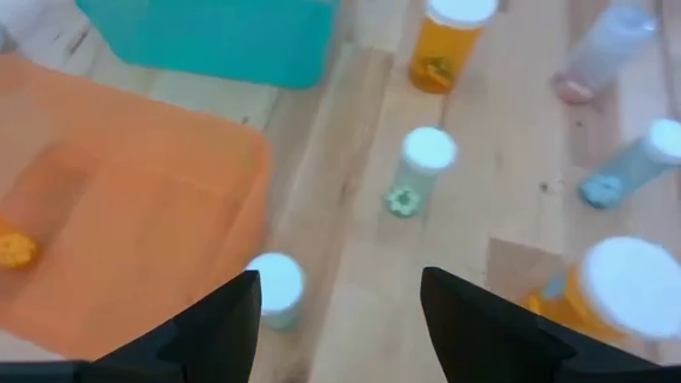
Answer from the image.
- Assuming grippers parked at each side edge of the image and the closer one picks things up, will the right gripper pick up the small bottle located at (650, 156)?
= yes
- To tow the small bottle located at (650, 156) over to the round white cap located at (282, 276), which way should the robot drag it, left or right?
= left
